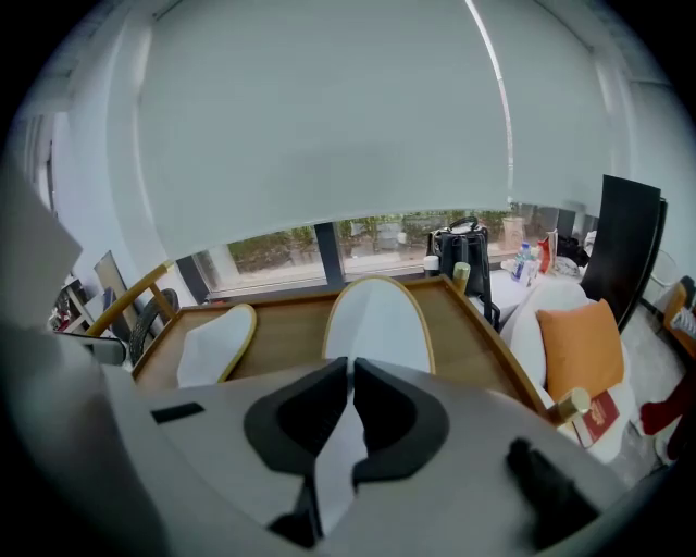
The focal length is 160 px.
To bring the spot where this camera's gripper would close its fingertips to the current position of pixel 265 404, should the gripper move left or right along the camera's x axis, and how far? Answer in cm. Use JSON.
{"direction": "left", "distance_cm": 2.7}

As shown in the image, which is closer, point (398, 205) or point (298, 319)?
point (298, 319)

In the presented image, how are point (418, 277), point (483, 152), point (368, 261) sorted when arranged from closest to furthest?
point (483, 152) < point (418, 277) < point (368, 261)

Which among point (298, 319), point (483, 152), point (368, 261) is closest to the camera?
point (298, 319)

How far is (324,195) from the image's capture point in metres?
0.54

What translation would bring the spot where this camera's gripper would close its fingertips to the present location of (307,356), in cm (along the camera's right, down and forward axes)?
(-5.2, 5.2, 9.6)

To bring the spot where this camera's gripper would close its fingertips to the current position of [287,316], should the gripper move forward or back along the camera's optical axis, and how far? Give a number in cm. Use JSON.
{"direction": "forward", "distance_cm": 16.8}

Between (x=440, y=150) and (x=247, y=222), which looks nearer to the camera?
(x=440, y=150)

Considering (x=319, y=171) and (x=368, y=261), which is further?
(x=368, y=261)

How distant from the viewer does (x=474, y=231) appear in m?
0.54

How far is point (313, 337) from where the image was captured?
22.9 cm

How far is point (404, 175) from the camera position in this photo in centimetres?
50.6

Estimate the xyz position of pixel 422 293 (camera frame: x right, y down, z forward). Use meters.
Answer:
(0.122, 0.026, 0.270)

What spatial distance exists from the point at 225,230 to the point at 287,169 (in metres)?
0.36

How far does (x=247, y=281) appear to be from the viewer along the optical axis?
3.278 ft

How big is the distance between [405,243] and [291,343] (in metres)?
0.90

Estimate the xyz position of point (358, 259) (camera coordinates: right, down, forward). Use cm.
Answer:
(3.8, -10.8, 94.7)

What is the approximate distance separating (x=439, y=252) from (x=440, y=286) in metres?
0.40

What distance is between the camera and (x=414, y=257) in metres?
0.96

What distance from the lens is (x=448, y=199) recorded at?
541 mm

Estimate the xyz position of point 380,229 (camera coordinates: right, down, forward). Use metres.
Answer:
(0.161, -0.279, 0.904)

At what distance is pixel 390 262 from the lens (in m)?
0.94

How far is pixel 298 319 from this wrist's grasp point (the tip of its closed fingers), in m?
0.18

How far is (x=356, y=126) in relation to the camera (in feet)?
1.40

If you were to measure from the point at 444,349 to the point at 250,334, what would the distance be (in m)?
0.29

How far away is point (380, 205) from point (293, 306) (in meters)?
0.46

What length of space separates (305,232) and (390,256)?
52.3cm
